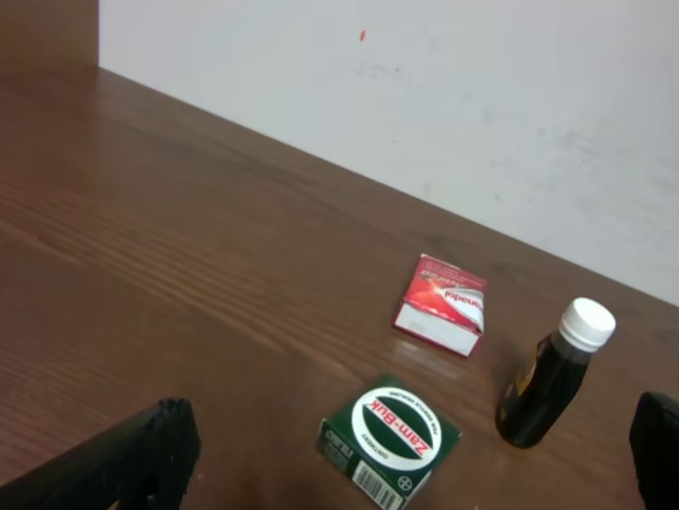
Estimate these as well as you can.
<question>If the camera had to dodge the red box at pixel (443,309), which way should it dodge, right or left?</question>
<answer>left</answer>
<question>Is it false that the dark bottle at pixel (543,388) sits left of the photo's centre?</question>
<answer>yes</answer>
